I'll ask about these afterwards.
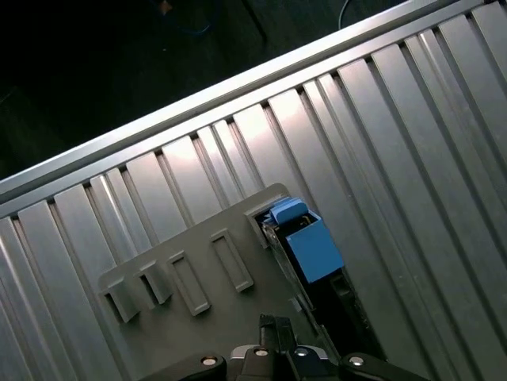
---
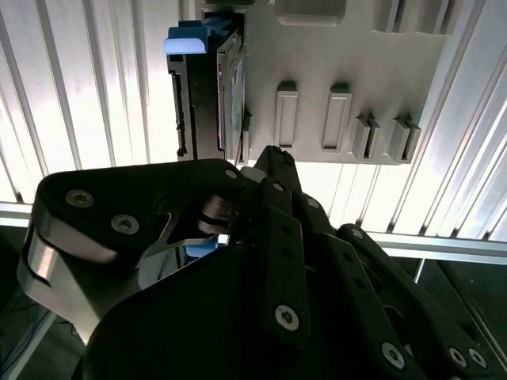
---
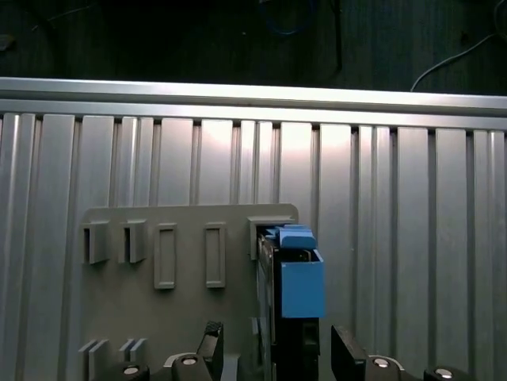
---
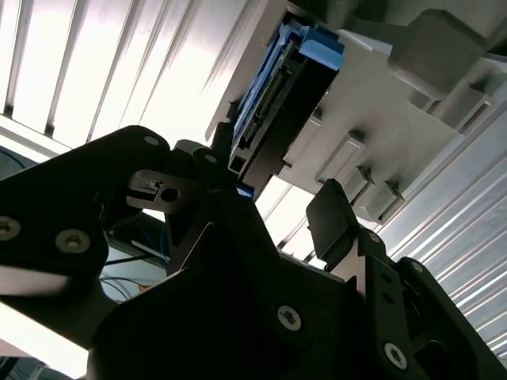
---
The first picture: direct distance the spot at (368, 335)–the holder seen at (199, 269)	181 millimetres
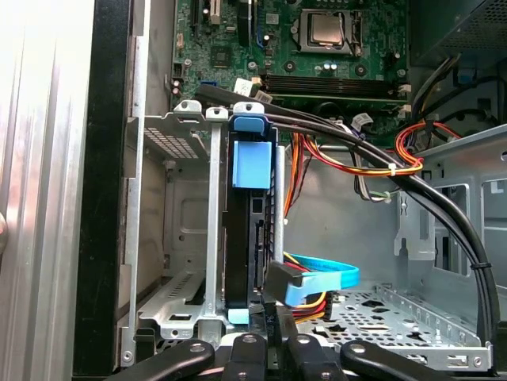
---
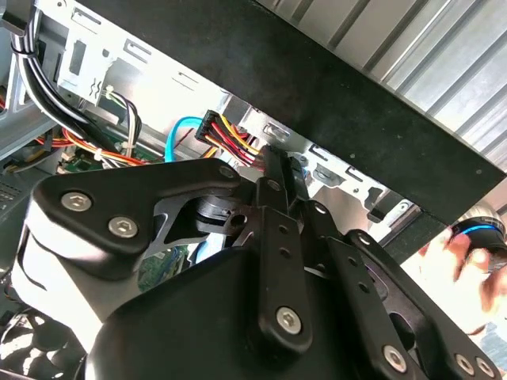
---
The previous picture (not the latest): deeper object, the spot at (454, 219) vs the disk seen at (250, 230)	the spot at (454, 219)
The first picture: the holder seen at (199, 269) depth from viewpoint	303 millimetres
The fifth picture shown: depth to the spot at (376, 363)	96 millimetres
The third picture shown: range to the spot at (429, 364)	305 millimetres
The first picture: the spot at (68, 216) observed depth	312 millimetres
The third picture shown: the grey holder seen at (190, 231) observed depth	298 millimetres
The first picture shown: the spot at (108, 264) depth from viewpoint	310 millimetres
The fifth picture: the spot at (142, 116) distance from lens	162 millimetres
